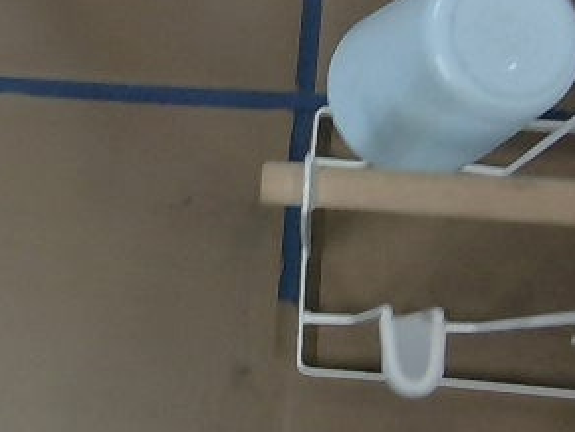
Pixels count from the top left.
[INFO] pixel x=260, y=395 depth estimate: 45.9 centimeters
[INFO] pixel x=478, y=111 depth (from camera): 31.7 centimeters
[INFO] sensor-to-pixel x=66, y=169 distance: 47.6 centimeters
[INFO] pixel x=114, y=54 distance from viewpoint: 48.3 centimeters
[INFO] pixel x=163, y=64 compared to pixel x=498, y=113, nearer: pixel x=498, y=113
